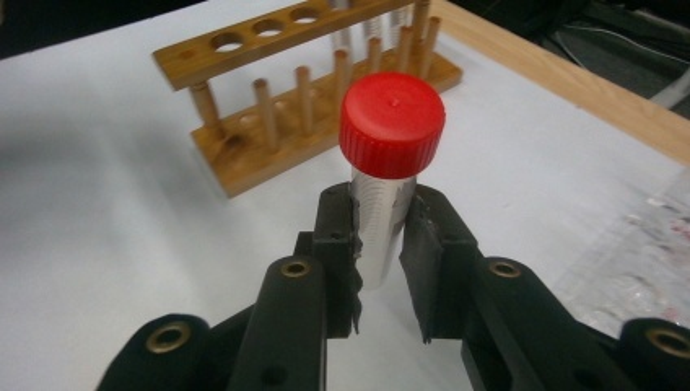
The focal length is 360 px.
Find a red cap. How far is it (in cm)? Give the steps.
Location: (391, 113)
Edge pixels: (392, 74), (392, 178)
Size in pixels = 178 − 74 = 104 px
Actual size ≈ 1.7 cm
Distance from the camera = focal length × actual size / size in pixels = 360 × 1.7 / 104 = 5.9 cm
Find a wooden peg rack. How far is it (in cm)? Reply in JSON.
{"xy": [254, 142], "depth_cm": 27.1}
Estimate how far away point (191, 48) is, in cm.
22.2
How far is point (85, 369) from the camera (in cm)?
18.8
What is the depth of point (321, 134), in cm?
27.6
